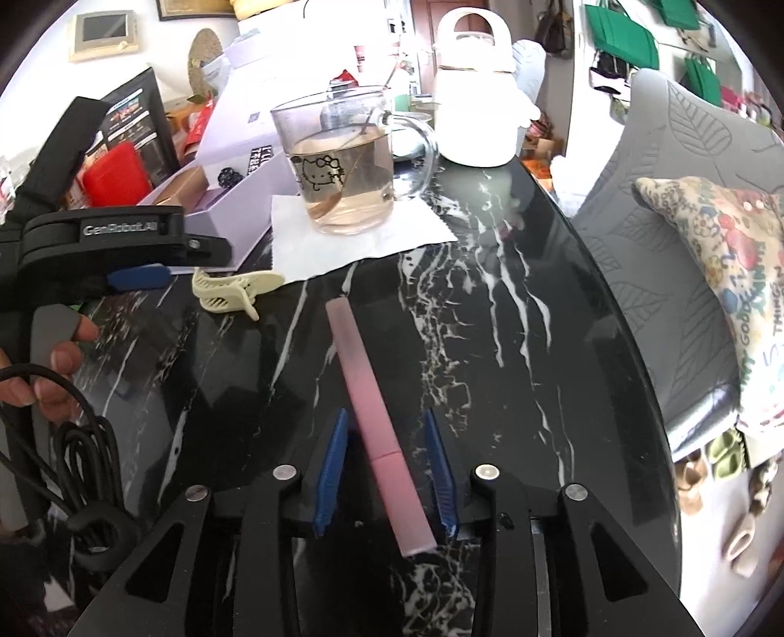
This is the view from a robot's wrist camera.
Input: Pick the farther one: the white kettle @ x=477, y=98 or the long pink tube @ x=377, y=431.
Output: white kettle
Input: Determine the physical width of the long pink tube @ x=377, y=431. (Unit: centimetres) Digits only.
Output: 1.4
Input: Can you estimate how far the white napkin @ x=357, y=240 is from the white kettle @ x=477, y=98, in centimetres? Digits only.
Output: 20.2
